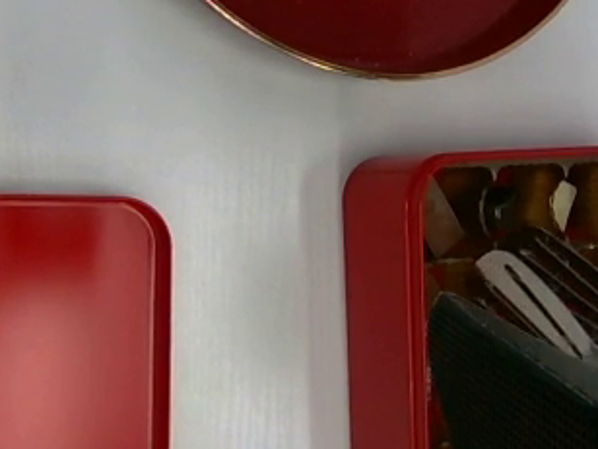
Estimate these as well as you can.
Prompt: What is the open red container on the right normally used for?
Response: Holding or storing things

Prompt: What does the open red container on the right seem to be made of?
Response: It seems to be made of painted metal, like a tin.

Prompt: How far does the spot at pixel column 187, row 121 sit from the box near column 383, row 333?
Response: about 131 millimetres

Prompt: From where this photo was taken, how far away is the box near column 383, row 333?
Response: about 354 millimetres

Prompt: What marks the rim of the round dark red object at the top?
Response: A thin gold-coloured edge

